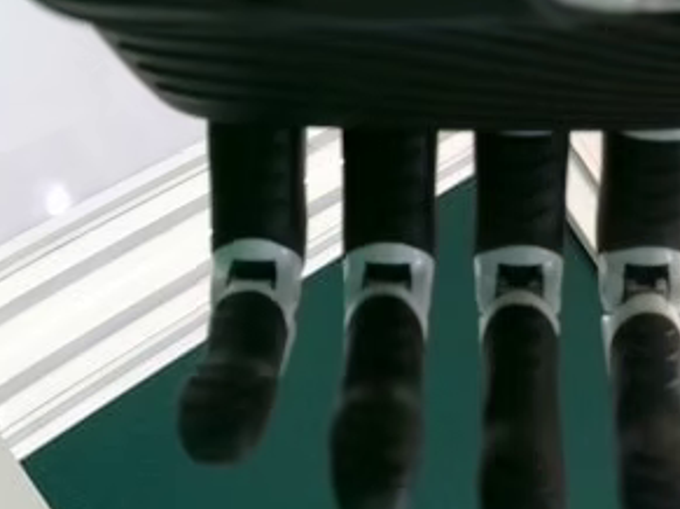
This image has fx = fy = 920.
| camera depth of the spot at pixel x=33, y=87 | 56.8 centimetres. |
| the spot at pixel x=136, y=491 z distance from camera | 49.9 centimetres. |
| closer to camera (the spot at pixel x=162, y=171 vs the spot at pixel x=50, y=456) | The spot at pixel x=50, y=456. |
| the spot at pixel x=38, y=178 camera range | 54.9 centimetres. |
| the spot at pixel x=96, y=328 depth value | 53.1 centimetres. |
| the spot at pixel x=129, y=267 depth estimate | 55.2 centimetres. |
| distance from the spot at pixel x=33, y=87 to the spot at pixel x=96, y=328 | 16.2 centimetres. |
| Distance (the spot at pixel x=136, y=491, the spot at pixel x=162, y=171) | 20.3 centimetres. |
